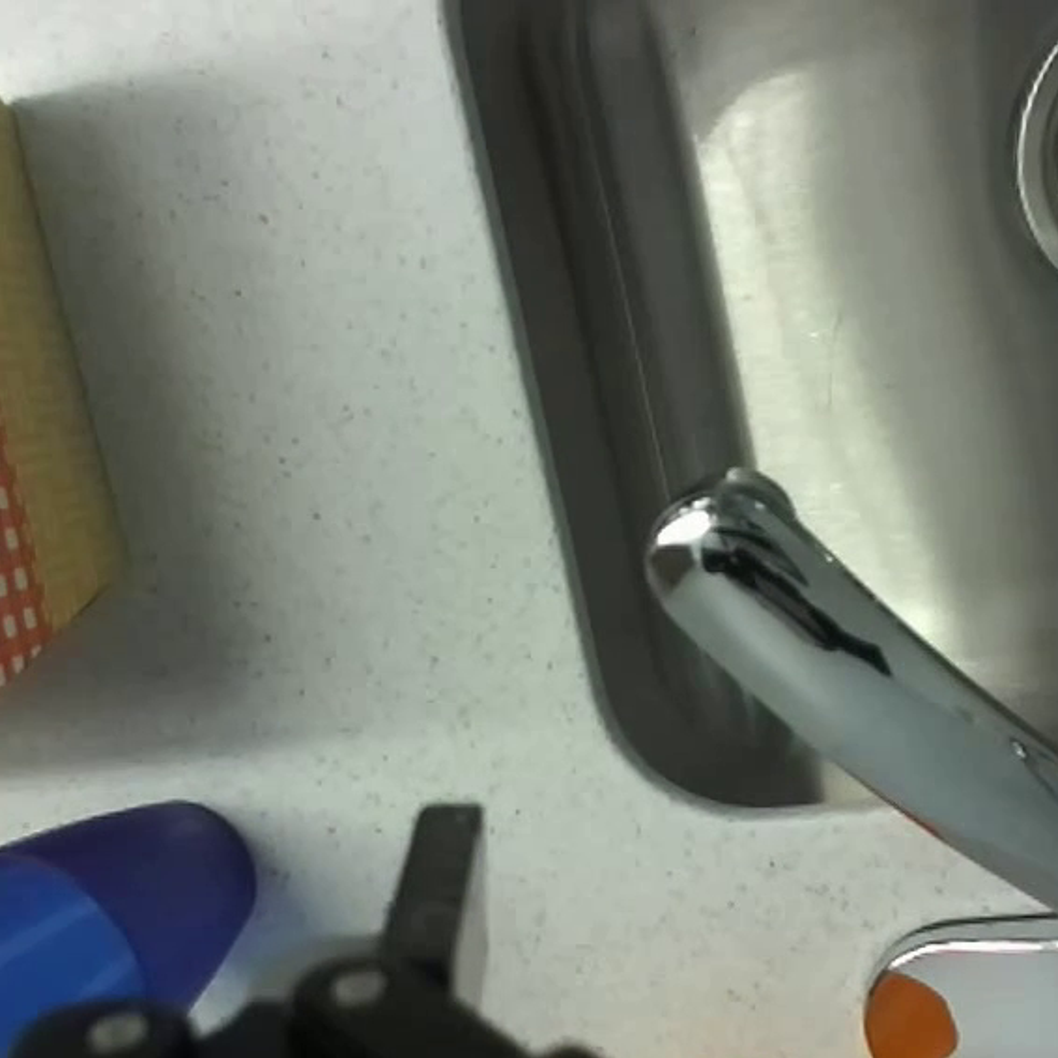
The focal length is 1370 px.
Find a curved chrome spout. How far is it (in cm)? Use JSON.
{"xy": [754, 586], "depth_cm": 22.1}
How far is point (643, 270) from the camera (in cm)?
36.0
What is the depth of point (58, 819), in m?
0.464
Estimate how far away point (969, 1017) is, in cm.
37.5
